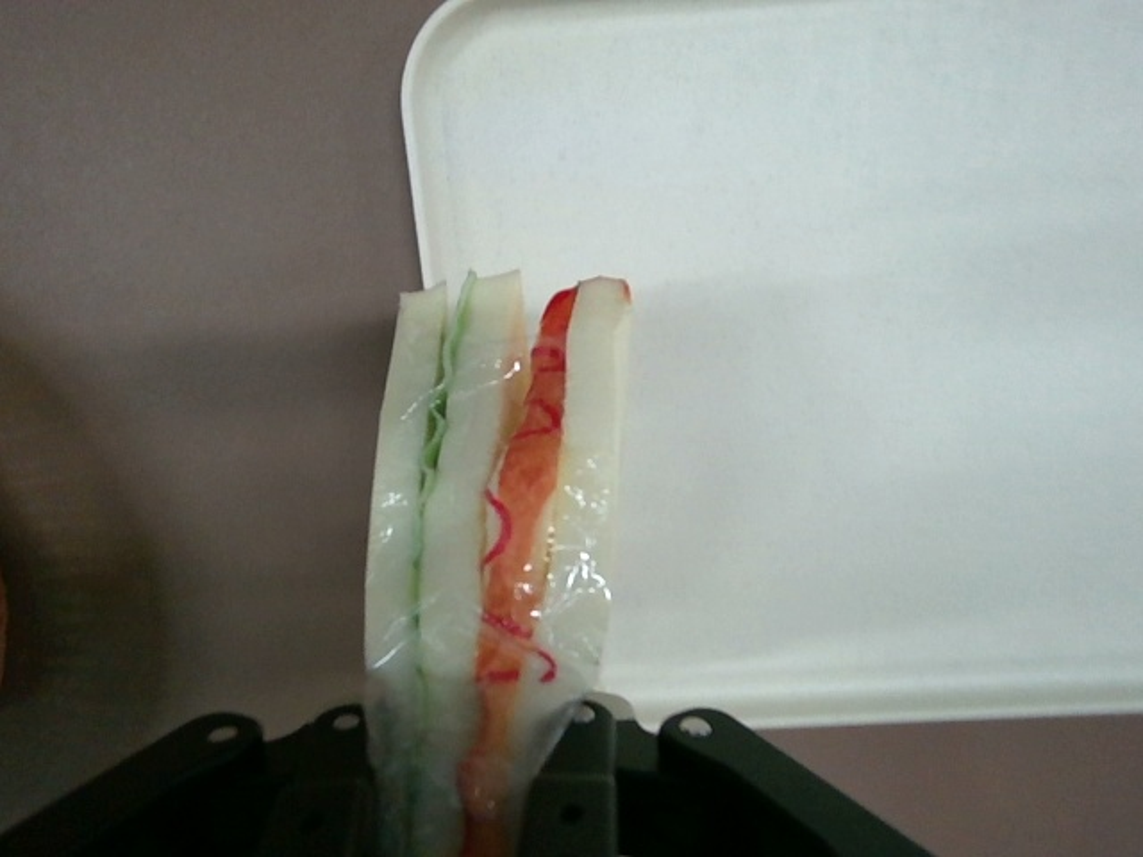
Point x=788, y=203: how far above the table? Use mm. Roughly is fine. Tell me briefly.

Its height is 0 mm.

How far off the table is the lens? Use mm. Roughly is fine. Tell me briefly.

It's 248 mm up.

